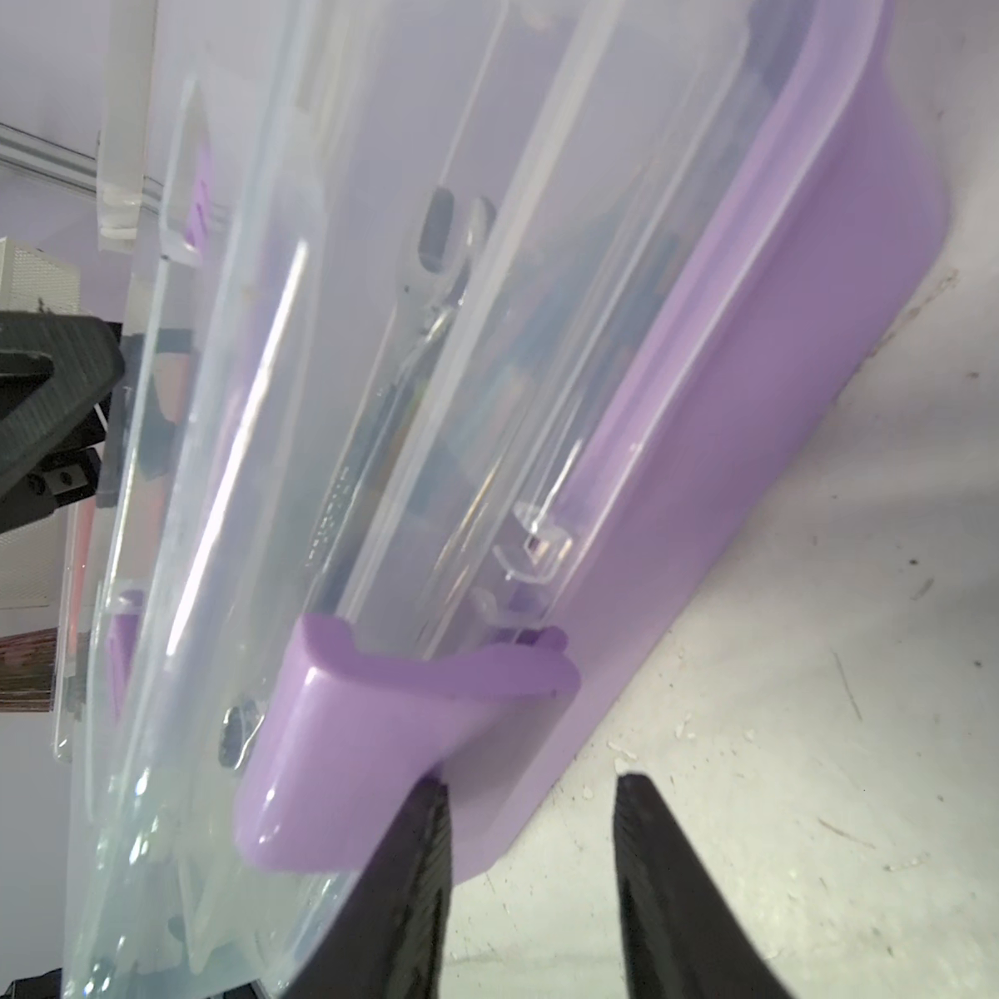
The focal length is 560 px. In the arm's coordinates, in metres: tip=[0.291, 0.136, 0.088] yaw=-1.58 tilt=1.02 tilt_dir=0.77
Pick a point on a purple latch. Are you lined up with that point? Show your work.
Purple latch: at (410, 717)
Spot straight below the gripper: (753, 744)
Offset right in the picture ≈ -0.002 m
Offset up in the picture ≈ 0.016 m
Picture right, in the arm's axes = (cos(yaw), sin(yaw)) = (cos(-1.58), sin(-1.58)) = (-0.009, -1.000)
Picture up, in the arm's axes = (-sin(yaw), cos(yaw)) = (1.000, -0.009)
Move = offset right × picture right + offset up × picture up = -0.002 × (-0.009, -1.000) + 0.016 × (1.000, -0.009) = (0.016, 0.002) m
Goal = tip + move = (0.291, 0.136) + (0.016, 0.002) = (0.307, 0.138) m
Distance to move = √(0.016² + 0.002²) = 0.016 m
Lined up (within 0.02 m)? 0.016 < 0.02, so yes
